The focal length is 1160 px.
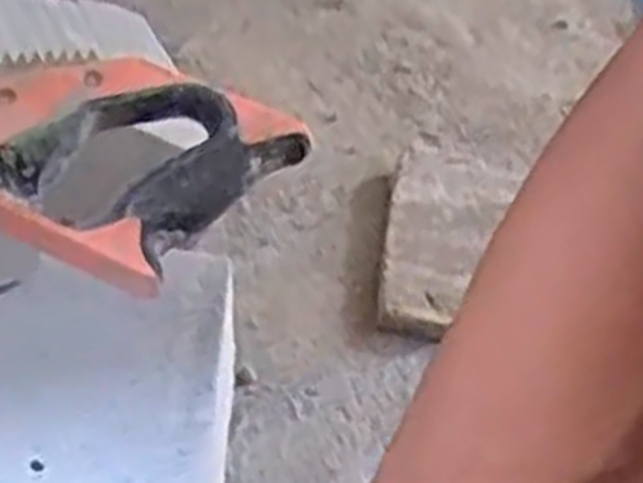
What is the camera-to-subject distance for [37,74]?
0.548 metres

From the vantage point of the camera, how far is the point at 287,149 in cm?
54.6

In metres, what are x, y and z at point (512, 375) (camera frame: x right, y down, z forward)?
(0.049, 0.035, 0.316)

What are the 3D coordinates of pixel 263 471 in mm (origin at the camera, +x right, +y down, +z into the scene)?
(-32, 128, 645)

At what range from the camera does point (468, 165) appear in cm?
86.1

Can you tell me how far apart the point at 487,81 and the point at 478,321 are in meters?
0.683

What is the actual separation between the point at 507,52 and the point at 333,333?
397 mm

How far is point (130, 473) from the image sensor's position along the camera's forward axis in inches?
20.63

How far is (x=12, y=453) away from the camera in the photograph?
0.527m

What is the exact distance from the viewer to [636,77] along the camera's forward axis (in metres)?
0.323

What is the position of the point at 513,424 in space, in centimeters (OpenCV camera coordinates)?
(4.9, 4.8, 31.1)

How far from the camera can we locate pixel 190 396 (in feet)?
1.862

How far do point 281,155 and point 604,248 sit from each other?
256 mm

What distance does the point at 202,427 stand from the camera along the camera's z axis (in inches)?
21.85

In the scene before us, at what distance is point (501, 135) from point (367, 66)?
0.417 ft

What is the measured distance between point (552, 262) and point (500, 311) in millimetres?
20

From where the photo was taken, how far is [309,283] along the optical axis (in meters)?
0.770
